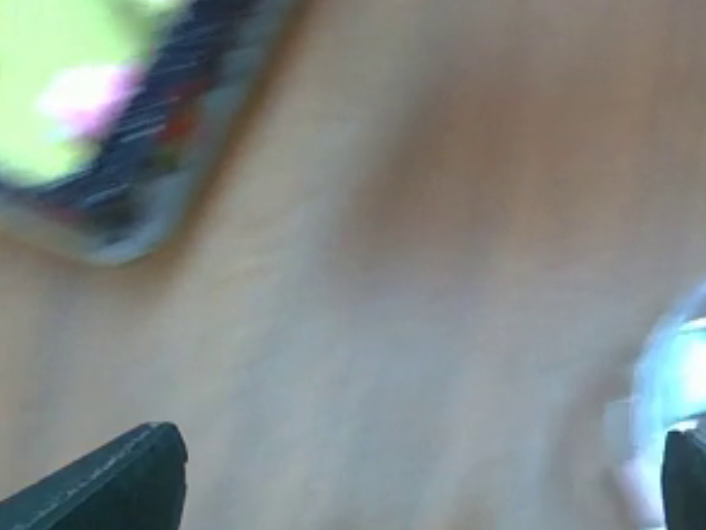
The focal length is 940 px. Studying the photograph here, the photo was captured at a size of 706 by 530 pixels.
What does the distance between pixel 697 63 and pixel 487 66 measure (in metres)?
0.07

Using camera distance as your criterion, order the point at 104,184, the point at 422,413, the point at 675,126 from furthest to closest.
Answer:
1. the point at 675,126
2. the point at 422,413
3. the point at 104,184

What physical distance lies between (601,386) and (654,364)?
0.02 metres

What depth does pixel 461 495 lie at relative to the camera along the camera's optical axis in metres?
0.25

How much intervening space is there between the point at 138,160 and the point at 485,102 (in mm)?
104

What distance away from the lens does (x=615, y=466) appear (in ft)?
0.81

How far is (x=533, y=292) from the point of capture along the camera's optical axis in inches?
10.34

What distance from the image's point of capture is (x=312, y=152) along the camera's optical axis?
28.0cm

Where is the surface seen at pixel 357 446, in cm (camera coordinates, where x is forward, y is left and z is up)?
(25.3, -0.2, -4.9)

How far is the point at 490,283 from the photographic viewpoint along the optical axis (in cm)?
26.5

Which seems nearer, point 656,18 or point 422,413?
point 422,413

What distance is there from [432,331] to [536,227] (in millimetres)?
43

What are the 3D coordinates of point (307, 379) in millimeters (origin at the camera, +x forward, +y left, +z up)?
(260, 12, -31)

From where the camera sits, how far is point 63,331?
10.56 inches

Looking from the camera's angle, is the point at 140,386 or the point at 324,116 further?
the point at 324,116

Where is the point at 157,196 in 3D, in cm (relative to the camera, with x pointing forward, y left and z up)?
(25.9, 5.1, 1.8)

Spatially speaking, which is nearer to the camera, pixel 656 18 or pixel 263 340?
pixel 263 340

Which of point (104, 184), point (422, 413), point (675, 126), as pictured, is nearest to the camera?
point (104, 184)

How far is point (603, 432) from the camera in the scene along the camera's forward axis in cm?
24.9

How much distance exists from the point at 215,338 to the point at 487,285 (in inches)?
3.03

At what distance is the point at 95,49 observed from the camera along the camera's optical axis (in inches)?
11.37

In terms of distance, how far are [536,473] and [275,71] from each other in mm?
141

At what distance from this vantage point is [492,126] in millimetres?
280
